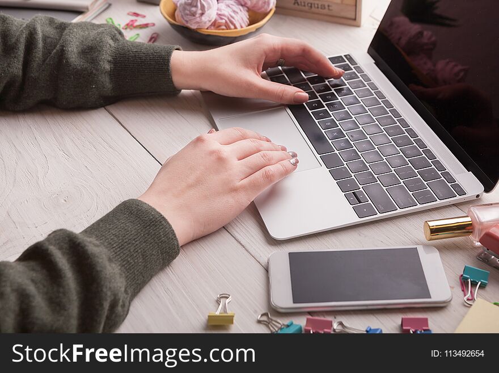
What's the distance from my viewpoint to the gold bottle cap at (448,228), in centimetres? 66.0 centimeters
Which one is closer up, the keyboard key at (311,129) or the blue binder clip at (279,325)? the blue binder clip
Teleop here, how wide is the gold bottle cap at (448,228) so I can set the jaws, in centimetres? 1.6 centimeters
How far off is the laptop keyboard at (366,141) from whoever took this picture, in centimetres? 75.7 centimeters
